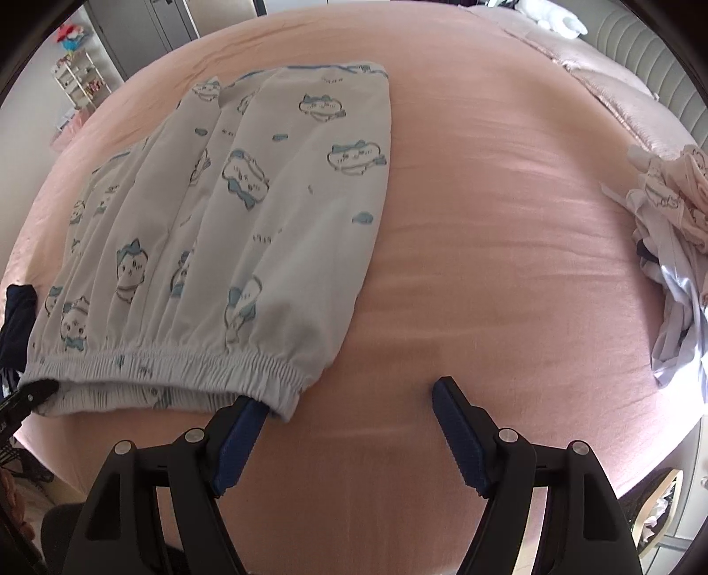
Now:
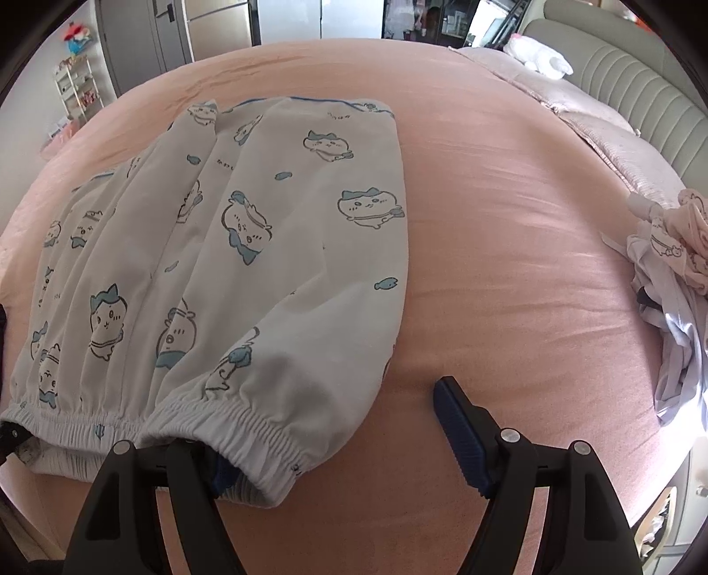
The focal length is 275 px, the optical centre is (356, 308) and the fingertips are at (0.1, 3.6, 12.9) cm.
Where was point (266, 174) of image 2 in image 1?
[264, 137]
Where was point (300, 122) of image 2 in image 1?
[296, 89]
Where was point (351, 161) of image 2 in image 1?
[343, 119]
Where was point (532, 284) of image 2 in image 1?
[513, 222]
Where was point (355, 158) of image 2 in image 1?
[347, 116]
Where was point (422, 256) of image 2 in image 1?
[402, 199]
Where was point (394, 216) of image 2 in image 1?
[376, 163]
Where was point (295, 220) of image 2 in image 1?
[289, 172]
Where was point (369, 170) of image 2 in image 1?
[359, 126]
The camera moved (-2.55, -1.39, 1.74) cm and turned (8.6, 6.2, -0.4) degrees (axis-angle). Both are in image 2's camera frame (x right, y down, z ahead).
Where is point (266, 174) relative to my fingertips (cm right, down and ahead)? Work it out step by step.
Match in image 1: (264, 137)
Lens distortion: too large to triangulate
Depth by eye: about 14.6 cm
Right of the camera: about -5.5 cm
Down from the camera: about -8.2 cm
From the fingertips = (right, down, depth) - fingertips = (-5.5, -8.2, 14.6) - (0.1, 3.6, 12.9) = (-5.6, -11.8, 1.7) cm
Between the fingers? no
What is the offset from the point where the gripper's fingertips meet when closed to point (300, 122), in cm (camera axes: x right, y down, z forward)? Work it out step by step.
Match in image 1: (296, 89)
Lens distortion: too large to triangulate
Depth by eye: about 16.8 cm
Right of the camera: about -4.1 cm
Down from the camera: about -13.9 cm
From the fingertips = (right, down, depth) - fingertips = (-4.1, -13.9, 16.8) - (0.1, 3.6, 12.9) = (-4.2, -17.5, 3.9) cm
Between the fingers? no
